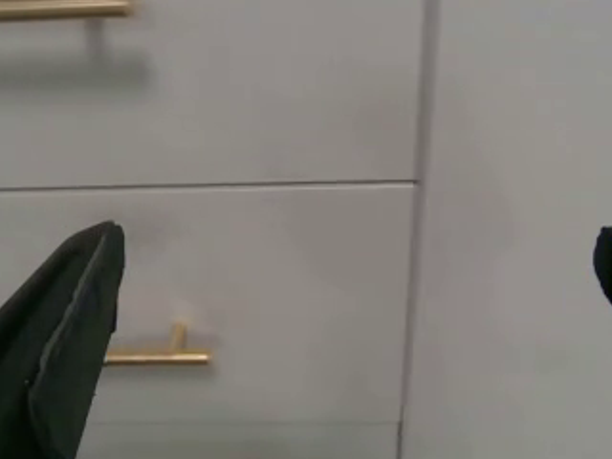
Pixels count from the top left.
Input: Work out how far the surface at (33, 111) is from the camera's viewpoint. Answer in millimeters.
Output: 316mm.
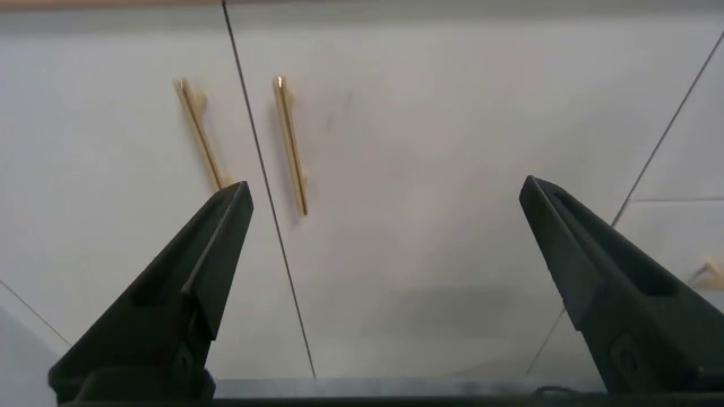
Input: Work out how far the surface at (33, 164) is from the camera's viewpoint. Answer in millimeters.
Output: 358mm.
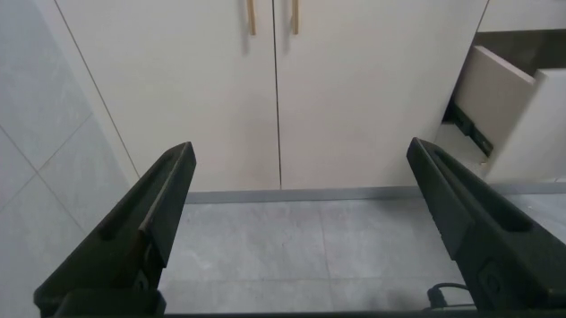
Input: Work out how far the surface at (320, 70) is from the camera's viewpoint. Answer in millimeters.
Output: 650mm.
